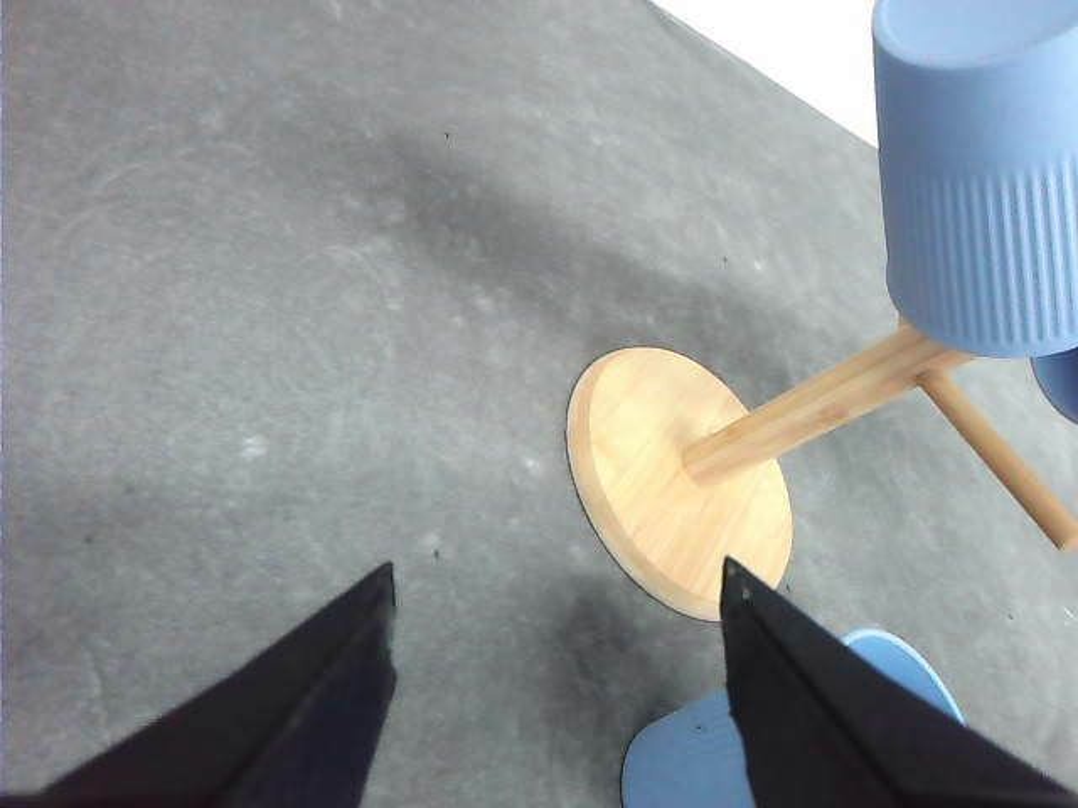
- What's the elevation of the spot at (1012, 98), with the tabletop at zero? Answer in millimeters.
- ~233 mm.
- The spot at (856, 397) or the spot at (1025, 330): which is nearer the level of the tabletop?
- The spot at (856, 397).
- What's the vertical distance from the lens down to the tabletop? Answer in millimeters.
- ~263 mm.
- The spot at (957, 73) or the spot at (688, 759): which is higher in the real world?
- The spot at (957, 73).
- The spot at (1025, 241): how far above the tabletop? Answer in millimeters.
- ~213 mm.
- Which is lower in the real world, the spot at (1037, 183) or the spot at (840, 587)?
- The spot at (840, 587).
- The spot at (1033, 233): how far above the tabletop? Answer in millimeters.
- ~216 mm.
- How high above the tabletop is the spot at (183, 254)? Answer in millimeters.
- ~0 mm.
